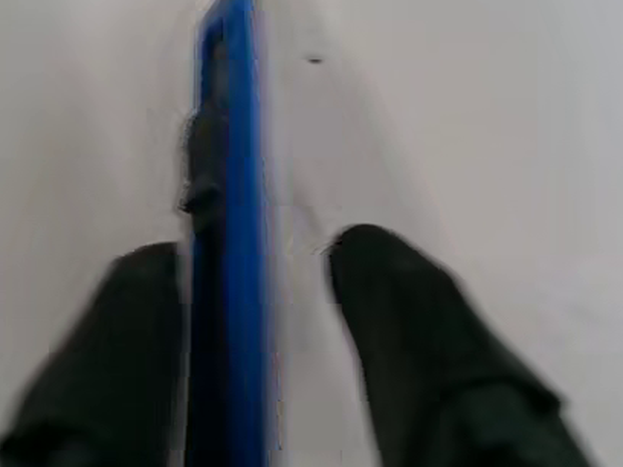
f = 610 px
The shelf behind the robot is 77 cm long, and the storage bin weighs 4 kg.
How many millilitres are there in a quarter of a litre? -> There are 250 millilitres in a quarter of a litre.
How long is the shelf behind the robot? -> 77 cm
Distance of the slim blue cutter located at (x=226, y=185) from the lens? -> 92 millimetres.
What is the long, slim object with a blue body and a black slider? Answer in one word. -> Cutter
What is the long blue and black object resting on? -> A white surface
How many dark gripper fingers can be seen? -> Two
